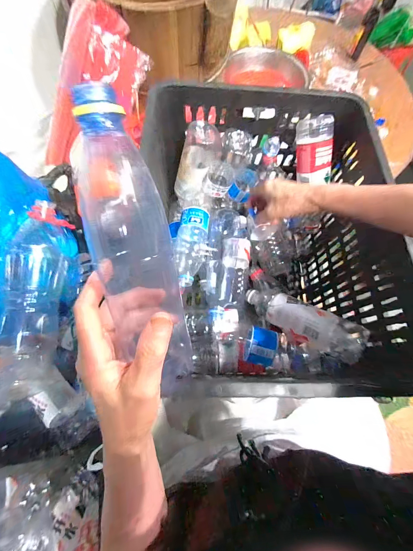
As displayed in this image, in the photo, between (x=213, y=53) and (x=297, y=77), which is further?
(x=297, y=77)

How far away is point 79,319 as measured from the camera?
192 millimetres

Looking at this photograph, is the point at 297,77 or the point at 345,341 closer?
the point at 345,341

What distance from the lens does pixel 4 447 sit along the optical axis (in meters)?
0.547

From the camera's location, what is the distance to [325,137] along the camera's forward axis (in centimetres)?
45.1

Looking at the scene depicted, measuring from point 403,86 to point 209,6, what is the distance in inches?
44.38

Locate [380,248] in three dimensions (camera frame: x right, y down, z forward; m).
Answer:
(0.267, -0.041, 0.380)

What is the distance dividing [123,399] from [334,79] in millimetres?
1501

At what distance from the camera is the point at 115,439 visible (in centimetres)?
20.4

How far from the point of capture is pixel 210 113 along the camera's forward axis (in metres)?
0.470

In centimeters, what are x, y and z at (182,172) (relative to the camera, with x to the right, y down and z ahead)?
(-5.5, -23.1, 55.3)

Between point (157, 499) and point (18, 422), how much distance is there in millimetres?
480

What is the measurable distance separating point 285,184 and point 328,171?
0.144 m

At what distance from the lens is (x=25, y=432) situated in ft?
1.925

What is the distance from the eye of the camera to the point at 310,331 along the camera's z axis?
0.411 m

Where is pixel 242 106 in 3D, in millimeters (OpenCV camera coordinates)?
(69, -326, 478)

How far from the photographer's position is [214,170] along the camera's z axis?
1.760 feet

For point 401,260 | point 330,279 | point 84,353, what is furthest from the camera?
point 330,279

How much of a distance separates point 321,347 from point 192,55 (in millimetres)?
812

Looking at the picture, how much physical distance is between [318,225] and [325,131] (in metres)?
0.187

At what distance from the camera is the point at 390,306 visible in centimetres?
36.0

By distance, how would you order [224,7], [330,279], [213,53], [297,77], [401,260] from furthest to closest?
1. [297,77]
2. [213,53]
3. [224,7]
4. [330,279]
5. [401,260]

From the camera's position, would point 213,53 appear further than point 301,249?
Yes
